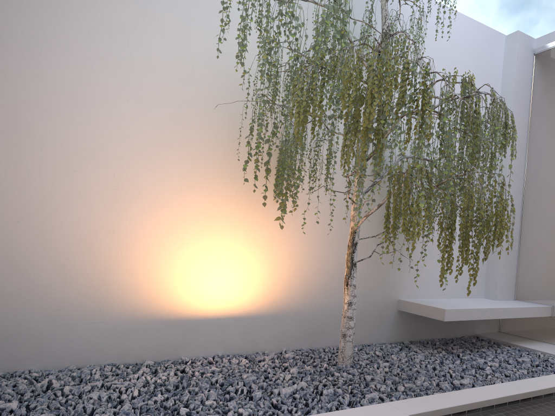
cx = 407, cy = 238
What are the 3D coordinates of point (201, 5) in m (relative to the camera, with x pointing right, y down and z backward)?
(-1.50, -1.68, -3.28)

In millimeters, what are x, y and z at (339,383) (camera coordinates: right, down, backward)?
(-405, 926, -2909)

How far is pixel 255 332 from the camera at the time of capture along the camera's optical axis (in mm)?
3575

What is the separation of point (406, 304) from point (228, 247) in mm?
1678

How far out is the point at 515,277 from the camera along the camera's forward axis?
507 cm

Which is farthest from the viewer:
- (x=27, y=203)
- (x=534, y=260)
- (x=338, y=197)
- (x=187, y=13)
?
(x=534, y=260)

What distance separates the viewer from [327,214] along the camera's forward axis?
391cm

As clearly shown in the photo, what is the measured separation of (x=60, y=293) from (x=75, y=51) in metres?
1.52

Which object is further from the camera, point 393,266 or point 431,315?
point 393,266

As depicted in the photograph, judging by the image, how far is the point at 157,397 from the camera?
2.43 meters

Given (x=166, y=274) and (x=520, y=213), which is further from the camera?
(x=520, y=213)

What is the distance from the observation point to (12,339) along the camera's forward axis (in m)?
2.72

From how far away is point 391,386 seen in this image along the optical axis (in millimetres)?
2896

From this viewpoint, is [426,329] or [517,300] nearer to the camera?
[426,329]

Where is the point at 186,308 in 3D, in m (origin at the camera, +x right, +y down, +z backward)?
(-1.57, 0.50, -3.28)

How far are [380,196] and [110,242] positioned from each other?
2.13 meters

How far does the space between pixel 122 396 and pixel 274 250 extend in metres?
1.51

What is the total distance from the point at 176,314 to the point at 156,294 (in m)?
0.20

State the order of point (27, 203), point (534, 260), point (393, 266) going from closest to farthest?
point (27, 203)
point (393, 266)
point (534, 260)

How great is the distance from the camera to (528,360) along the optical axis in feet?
12.9

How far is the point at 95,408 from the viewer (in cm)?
224

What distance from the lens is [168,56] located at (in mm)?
3167

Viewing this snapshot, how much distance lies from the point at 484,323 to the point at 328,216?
2251mm
